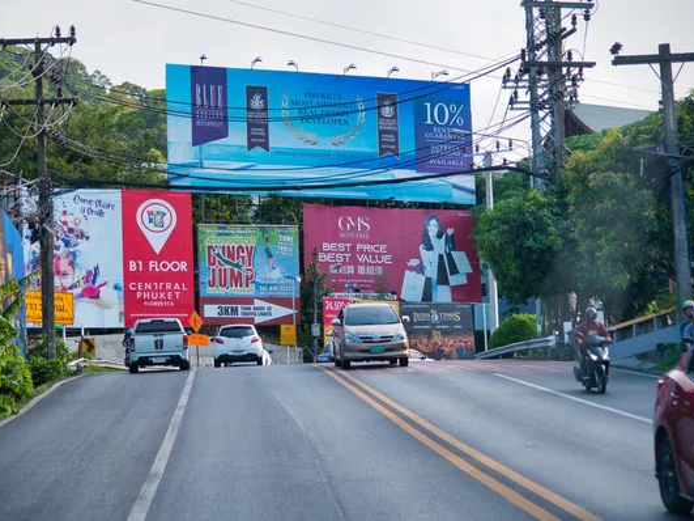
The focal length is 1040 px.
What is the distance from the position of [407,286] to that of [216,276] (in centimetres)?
1174

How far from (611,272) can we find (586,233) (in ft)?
5.61

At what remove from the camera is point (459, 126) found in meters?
62.8

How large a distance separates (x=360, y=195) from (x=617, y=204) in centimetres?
3201

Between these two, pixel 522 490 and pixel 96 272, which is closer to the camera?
pixel 522 490

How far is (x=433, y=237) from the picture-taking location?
63098 millimetres

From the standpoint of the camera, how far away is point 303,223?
195 ft

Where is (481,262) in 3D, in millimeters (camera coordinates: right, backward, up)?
(8251, -63962, -120)

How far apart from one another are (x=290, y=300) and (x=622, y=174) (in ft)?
106

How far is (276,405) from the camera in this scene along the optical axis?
18575mm

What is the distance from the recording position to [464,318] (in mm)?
62598

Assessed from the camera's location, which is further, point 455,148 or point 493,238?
point 455,148

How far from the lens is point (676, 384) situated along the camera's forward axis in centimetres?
889

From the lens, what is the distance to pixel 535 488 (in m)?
10.1

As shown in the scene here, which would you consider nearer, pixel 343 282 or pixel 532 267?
pixel 532 267

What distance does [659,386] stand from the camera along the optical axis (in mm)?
9573

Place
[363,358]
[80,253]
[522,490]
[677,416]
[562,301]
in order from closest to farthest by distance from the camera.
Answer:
1. [677,416]
2. [522,490]
3. [363,358]
4. [562,301]
5. [80,253]

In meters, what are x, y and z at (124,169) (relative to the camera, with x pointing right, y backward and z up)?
(-15.18, -70.88, 6.21)

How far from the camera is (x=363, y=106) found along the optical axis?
197 feet

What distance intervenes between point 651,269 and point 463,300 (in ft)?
105

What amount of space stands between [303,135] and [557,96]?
25762 mm

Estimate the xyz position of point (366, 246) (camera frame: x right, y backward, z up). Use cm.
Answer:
(115, -6134, 81)

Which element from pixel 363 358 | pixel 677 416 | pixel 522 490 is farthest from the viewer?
pixel 363 358
